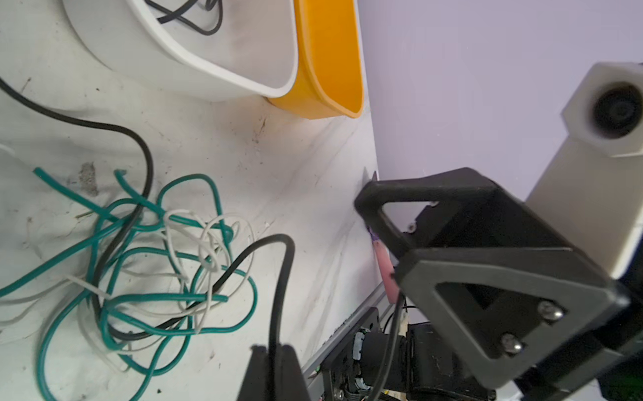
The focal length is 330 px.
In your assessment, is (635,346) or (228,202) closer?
(635,346)

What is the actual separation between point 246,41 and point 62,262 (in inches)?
8.25

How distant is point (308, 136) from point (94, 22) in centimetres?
29.0

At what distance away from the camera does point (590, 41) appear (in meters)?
0.61

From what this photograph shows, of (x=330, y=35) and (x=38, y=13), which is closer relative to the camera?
(x=38, y=13)

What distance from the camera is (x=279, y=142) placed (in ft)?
1.16

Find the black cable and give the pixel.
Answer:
[280, 295]

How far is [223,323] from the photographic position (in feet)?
0.83

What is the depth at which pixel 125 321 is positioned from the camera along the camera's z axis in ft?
0.55

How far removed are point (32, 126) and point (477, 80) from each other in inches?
28.29

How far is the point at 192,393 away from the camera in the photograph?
0.22 m

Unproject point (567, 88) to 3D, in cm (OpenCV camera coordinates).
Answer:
(41.7, -18.4, 62.9)

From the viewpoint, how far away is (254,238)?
29.8 centimetres

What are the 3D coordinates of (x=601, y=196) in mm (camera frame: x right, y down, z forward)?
(124, -3, 170)

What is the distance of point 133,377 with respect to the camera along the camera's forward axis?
183 mm

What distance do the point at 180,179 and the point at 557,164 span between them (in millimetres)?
221

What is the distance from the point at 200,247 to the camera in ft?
0.73

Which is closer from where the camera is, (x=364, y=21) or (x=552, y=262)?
(x=552, y=262)
